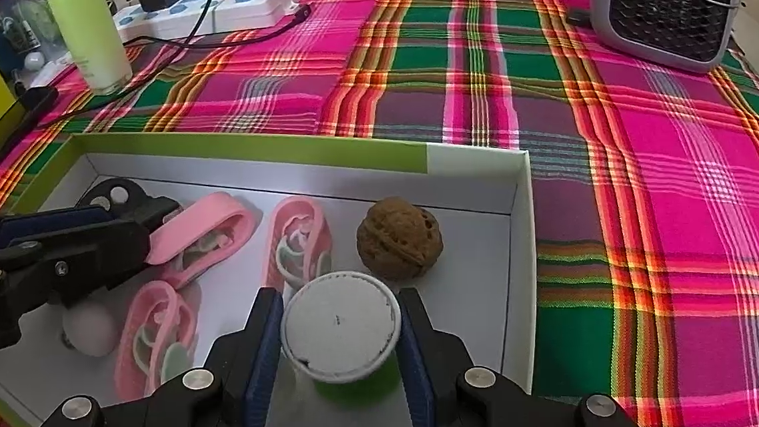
Estimate how far from the lens the white lid is.
a) 4.1 in b) 10.2 in c) 6.5 in d) 2.6 in
Answer: a
need width of the white lid
a) 1.2 in b) 0.6 in c) 0.2 in d) 0.3 in
Answer: a
What's the range from the camera to the walnut?
a) 2.9 in b) 5.2 in
Answer: b
